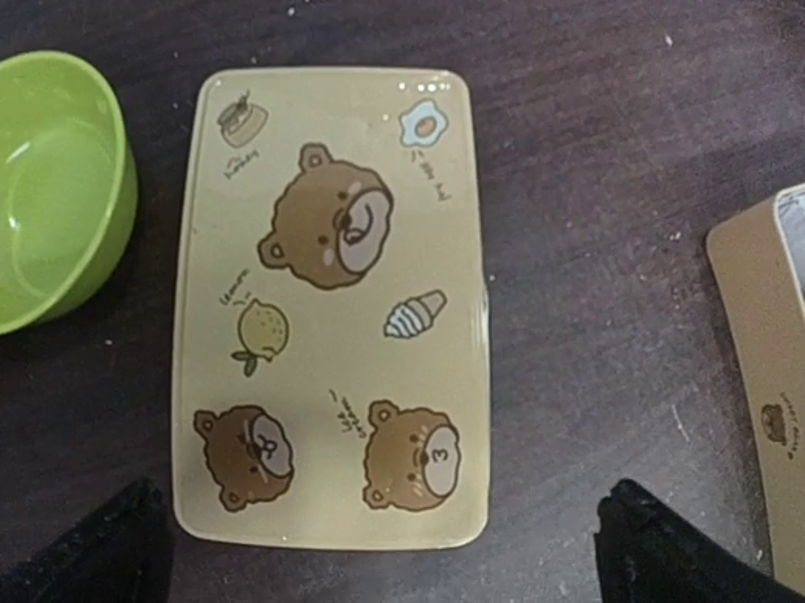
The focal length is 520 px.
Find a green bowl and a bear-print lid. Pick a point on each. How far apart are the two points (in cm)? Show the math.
Green bowl: at (17, 192), depth ≈ 19.7 cm
Bear-print lid: at (335, 309), depth ≈ 18.9 cm
Offset in the image plane ≈ 15.5 cm
Depth offset = 19.7 - 18.9 = 0.8 cm
Straight-line distance = √(offset in the image plane² + depth offset²) = √(15.5² + 0.8²) = 15.5 cm
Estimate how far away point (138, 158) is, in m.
0.21
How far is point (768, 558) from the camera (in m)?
0.17
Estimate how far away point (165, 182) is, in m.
0.21
